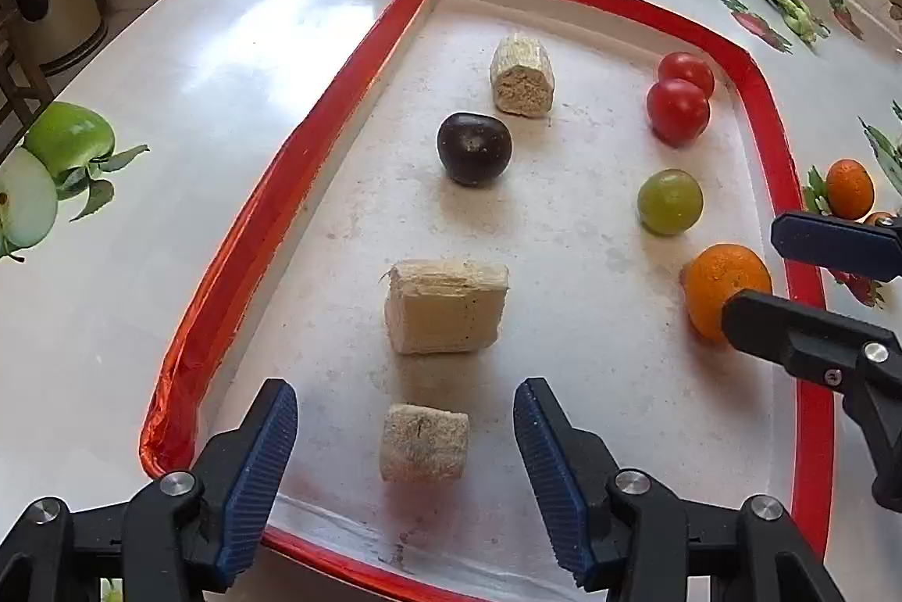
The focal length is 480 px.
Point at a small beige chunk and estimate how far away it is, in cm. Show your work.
Position in the image: (443, 303)
Edge pixels: (446, 259), (446, 352)
Apparent size = 352 - 259 = 93 px
Real size ≈ 2.6 cm
Distance from the camera = focal length · real size / apparent size = 480 · 2.6 / 93 = 13.4 cm
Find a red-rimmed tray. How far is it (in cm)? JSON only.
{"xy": [217, 335], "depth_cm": 12.8}
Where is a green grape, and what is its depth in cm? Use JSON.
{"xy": [668, 201], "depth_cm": 16.0}
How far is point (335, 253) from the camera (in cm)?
16.4
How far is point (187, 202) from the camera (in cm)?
17.3
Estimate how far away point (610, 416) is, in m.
0.138
